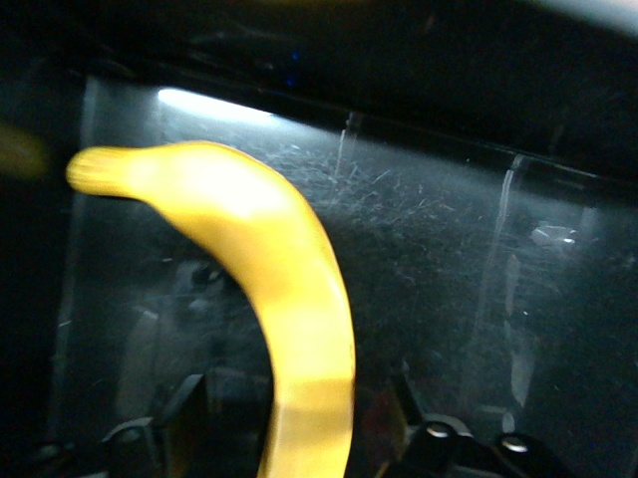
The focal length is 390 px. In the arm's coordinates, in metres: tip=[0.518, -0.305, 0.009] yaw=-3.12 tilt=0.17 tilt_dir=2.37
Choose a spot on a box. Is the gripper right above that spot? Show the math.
Box: pixel (478, 300)
Spot straight below the gripper: (297, 389)
Offset right in the picture: about 0.089 m
Offset up in the picture: about 0.028 m
Picture right, in the arm's axes = (cos(yaw), sin(yaw)) = (cos(-3.12), sin(-3.12)) = (-1.000, -0.022)
Picture up, in the arm's axes = (-sin(yaw), cos(yaw)) = (0.022, -1.000)
Move = offset right * picture right + offset up * picture up = 0.089 * (-1.000, -0.022) + 0.028 * (0.022, -1.000) = (-0.088, -0.030) m
Target = tip + move = (0.518, -0.305) + (-0.088, -0.030) = (0.430, -0.335) m
Distance to move = sqrt((-0.088)^2 + (-0.030)^2) = 0.093 m
Lined up (within 0.02 m)? 0.093 >= 0.02, so no
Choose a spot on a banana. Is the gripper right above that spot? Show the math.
Banana: pixel (288, 310)
Spot straight below the gripper: (297, 389)
Offset right in the picture: about -0.003 m
Offset up in the picture: about 0.043 m
Picture right, in the arm's axes = (cos(yaw), sin(yaw)) = (cos(-3.12), sin(-3.12)) = (-1.000, -0.022)
Picture up, in the arm's axes = (-sin(yaw), cos(yaw)) = (0.022, -1.000)
Move = offset right * picture right + offset up * picture up = -0.003 * (-1.000, -0.022) + 0.043 * (0.022, -1.000) = (0.004, -0.043) m
Target = tip + move = (0.518, -0.305) + (0.004, -0.043) = (0.522, -0.348) m
Distance to move = sqrt(0.004^2 + (-0.043)^2) = 0.043 m
Lined up (within 0.02 m)? 0.043 >= 0.02, so no
